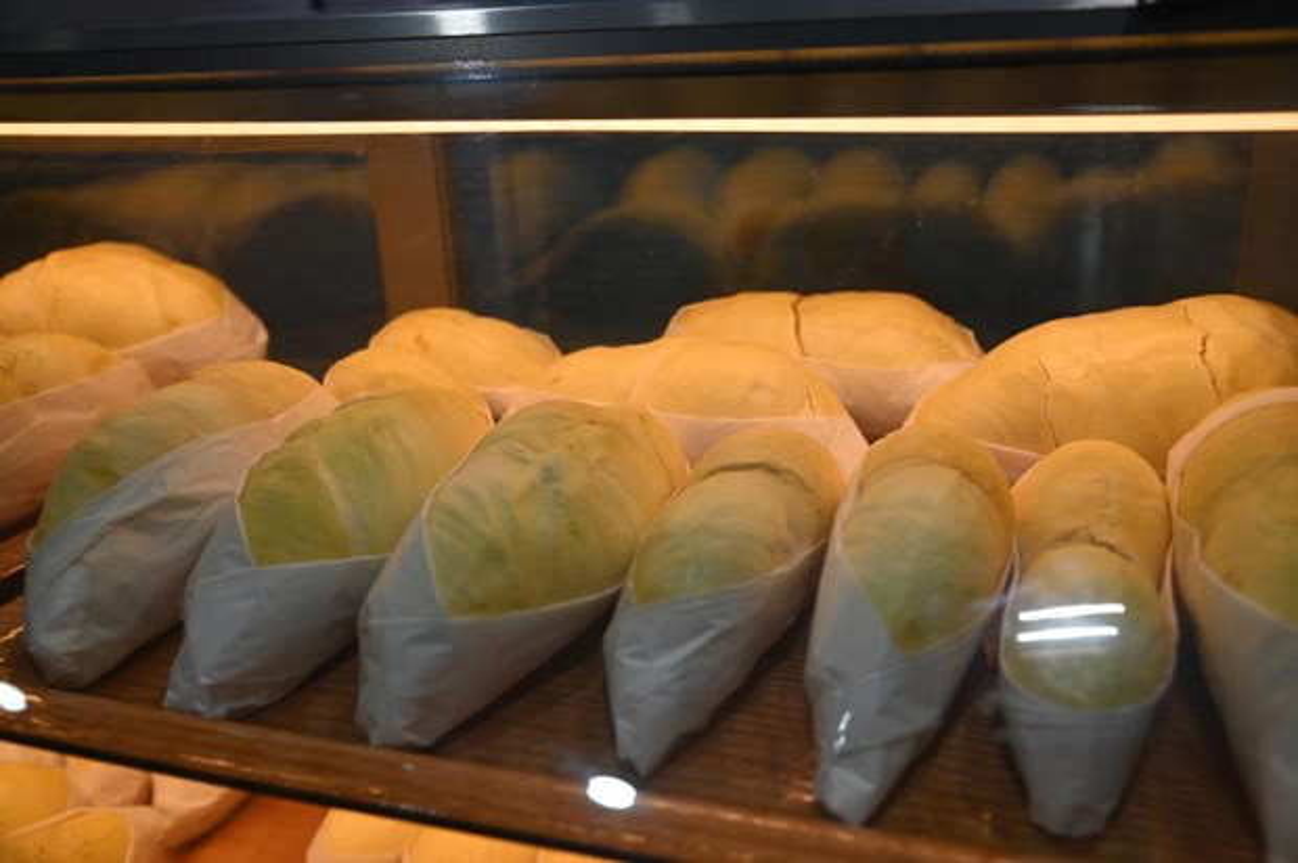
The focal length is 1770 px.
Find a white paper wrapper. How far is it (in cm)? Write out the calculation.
Location: (723, 426)
Edge pixels: (493, 396), (865, 443)
Apparent span = sqrt((865 - 493)**2 + (443 - 396)**2) = 375 px
Physical span ~ 21.8 cm
Distance from the camera = focal length * physical span / apparent span = 1770 * 21.8 / 375 = 102.9 cm
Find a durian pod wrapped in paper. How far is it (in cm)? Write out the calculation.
Location: (1087, 629)
Edge pixels: (1070, 834), (1100, 440)
Apparent span = sqrt((1100 - 1070)**2 + (834 - 440)**2) = 395 px
Physical span ~ 18.3 cm
Distance from the camera = focal length * physical span / apparent span = 1770 * 18.3 / 395 = 82.0 cm
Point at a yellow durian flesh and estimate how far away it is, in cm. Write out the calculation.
Location: (168, 428)
Edge pixels: (32, 535), (289, 367)
Apparent span = sqrt((289 - 32)**2 + (535 - 367)**2) = 307 px
Physical span ~ 17.7 cm
Distance from the camera = focal length * physical span / apparent span = 1770 * 17.7 / 307 = 102.0 cm
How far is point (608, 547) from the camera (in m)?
0.92
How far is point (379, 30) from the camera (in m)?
0.91
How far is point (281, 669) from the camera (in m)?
0.94
